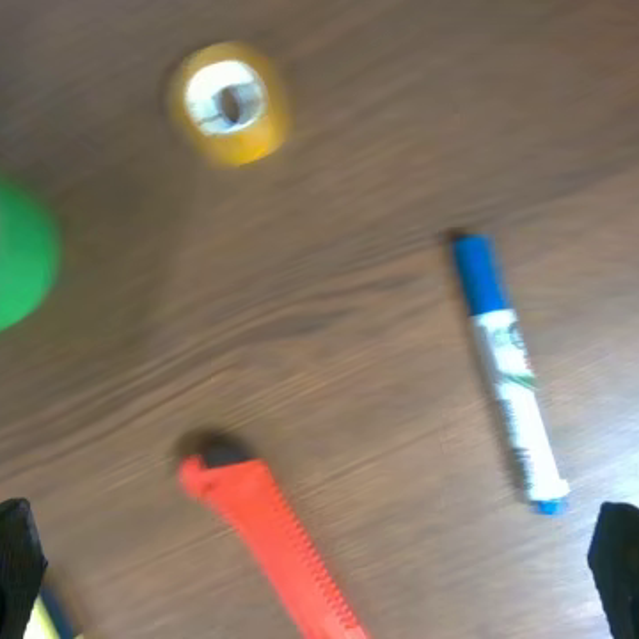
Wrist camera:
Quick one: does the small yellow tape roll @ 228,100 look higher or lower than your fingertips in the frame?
Higher.
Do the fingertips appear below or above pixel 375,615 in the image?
Above.
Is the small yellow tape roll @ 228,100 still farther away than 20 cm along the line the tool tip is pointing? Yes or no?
Yes.
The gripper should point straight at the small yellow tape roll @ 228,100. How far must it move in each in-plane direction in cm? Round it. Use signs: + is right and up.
[-5, 5]
